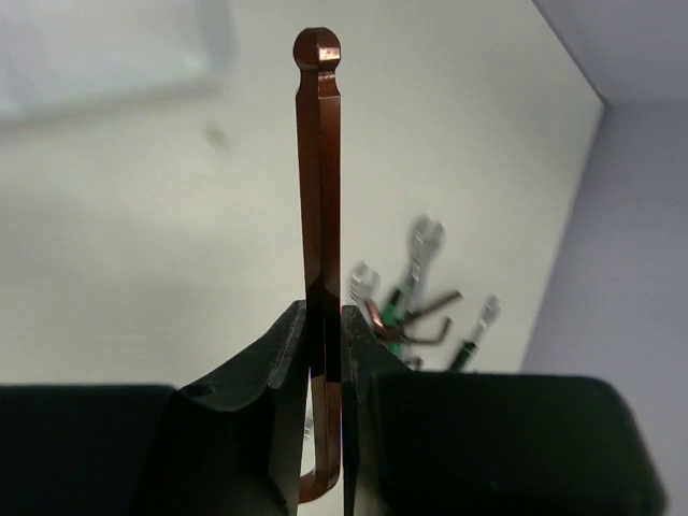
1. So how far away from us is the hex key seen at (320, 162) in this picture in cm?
approx. 10 centimetres
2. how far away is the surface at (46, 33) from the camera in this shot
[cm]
approx. 19 centimetres
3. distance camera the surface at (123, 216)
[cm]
approx. 24 centimetres
